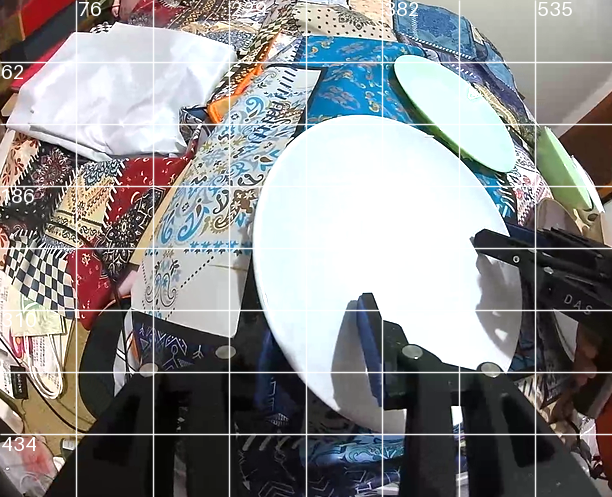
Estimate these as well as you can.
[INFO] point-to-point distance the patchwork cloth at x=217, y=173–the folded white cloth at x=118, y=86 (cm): 34.3
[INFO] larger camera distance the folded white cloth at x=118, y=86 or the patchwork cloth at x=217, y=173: folded white cloth
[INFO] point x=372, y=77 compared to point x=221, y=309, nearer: point x=221, y=309
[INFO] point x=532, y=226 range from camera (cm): 19.7
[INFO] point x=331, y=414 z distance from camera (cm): 11.8
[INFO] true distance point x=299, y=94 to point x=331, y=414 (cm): 25.0
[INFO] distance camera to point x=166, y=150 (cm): 31.3
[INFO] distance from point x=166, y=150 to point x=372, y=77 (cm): 27.8
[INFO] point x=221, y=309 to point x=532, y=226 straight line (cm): 28.8
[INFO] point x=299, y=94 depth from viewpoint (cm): 21.7
